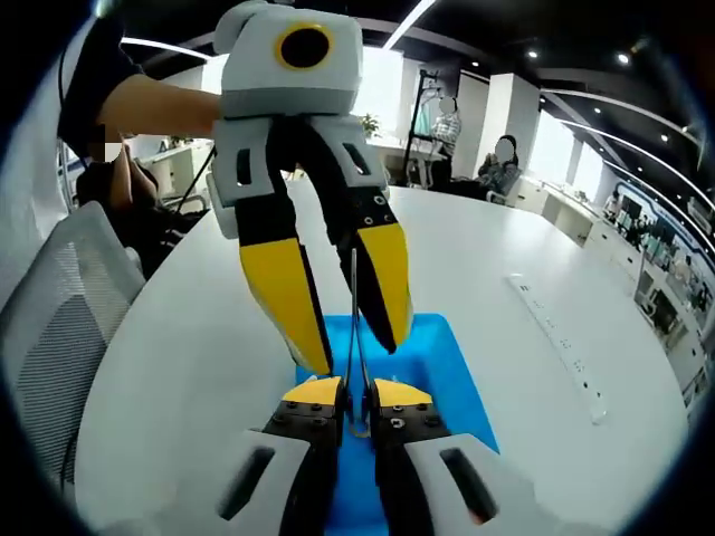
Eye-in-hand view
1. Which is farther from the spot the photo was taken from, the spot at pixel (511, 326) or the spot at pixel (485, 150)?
The spot at pixel (485, 150).
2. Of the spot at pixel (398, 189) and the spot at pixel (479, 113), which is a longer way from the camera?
The spot at pixel (479, 113).
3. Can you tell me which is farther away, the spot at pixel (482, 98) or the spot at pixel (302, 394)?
The spot at pixel (482, 98).
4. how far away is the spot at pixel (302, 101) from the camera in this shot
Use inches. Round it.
4 inches.
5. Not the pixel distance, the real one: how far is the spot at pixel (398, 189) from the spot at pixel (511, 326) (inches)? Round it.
21 inches.
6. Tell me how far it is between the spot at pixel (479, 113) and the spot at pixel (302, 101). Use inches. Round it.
181 inches.
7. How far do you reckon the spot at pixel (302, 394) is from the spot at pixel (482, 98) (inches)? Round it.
188 inches.
